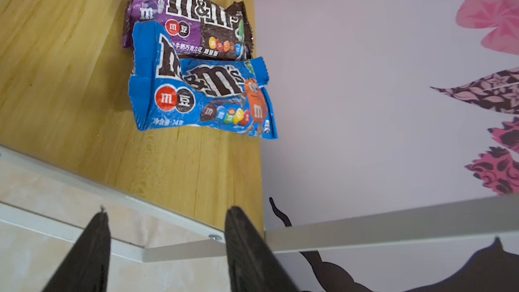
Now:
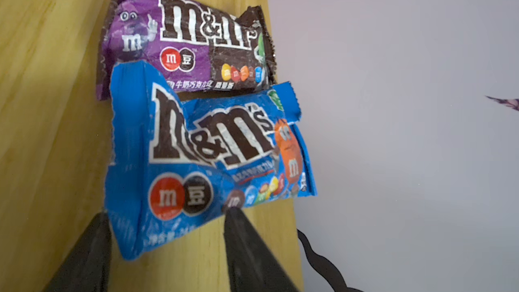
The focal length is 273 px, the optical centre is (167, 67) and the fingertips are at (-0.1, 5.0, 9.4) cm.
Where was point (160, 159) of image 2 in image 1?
[163, 76]
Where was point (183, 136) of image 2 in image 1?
[178, 72]
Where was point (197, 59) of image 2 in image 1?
[192, 29]
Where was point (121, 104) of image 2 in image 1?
[139, 44]
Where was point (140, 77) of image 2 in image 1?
[152, 30]
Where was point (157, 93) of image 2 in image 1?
[162, 39]
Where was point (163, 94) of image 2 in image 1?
[166, 41]
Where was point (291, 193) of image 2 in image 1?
[257, 131]
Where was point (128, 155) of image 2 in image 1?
[143, 72]
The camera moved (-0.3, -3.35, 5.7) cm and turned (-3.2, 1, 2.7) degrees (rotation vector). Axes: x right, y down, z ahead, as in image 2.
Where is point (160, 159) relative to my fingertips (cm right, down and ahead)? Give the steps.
In image 1: (163, 76)
Lens distortion: small
Corrected for the turn = (163, 76) rotated by (3.2, -1, -2.7) degrees = (158, 61)
Shift in y = 61 − 159 = -98 px
Pixels from centre = 61 − 67 = -6 px
Depth = (focal length × move down − pixels from centre × move ahead) / shift = (273 × (-3.35) − (-6) × 5.7) / (-98) = (-914.55 − (-34.2)) / (-98) = -880.35 / (-98) = 9.0 cm
Right of the camera ≈ -0.2 cm
Down from the camera ≈ 2.8 cm
From the fingertips = (right, down, depth) − fingertips = (-0.2, 2.8, 9.0) − (-0.1, 5.0, 9.4) = (-0.1, -2.2, -0.4) cm
If I closed now, would that point be between the fingertips? no
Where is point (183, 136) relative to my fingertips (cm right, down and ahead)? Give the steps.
In image 1: (178, 72)
Lens distortion: small
Corrected for the turn = (178, 72) rotated by (3.2, -1, -2.7) degrees = (173, 56)
Shift in y = 56 − 136 = -80 px
Pixels from centre = 56 − 67 = -11 px
Depth = (focal length × move down − pixels from centre × move ahead) / shift = (273 × (-3.35) − (-11) × 5.7) / (-80) = (-914.55 − (-62.7)) / (-80) = -851.85 / (-80) = 10.6 cm
Right of the camera ≈ 0.6 cm
Down from the camera ≈ 2.5 cm
From the fingertips = (right, down, depth) − fingertips = (0.6, 2.5, 10.6) − (-0.1, 5.0, 9.4) = (0.7, -2.5, 1.2) cm
If I closed now, would that point be between the fingertips? no
